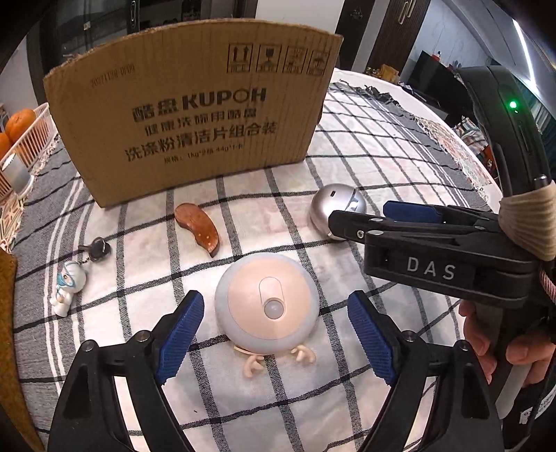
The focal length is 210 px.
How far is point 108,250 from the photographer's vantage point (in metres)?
0.146

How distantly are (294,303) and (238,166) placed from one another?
0.142m

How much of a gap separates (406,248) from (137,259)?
0.609ft

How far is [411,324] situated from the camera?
0.519ft

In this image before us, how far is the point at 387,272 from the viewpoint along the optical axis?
82 millimetres

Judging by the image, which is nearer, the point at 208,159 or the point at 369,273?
the point at 369,273

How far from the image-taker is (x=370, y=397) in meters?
0.122

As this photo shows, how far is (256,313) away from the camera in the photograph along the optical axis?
0.390 ft

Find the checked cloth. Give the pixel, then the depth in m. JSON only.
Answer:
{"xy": [365, 163], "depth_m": 0.259}

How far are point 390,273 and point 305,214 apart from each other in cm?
12.6

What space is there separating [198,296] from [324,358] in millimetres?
102

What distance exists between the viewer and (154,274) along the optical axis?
0.148 m

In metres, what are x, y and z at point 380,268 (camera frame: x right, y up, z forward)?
(0.045, -0.014, 0.084)

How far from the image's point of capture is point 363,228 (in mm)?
116

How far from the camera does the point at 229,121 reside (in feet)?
0.497

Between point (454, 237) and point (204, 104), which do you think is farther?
point (204, 104)

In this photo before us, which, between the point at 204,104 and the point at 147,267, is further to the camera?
the point at 147,267

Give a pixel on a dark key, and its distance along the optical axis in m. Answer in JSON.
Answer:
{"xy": [97, 249], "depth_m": 0.140}

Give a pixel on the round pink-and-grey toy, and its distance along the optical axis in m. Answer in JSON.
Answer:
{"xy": [266, 304], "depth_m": 0.121}

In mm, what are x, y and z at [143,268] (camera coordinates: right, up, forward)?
(-108, -26, 149)
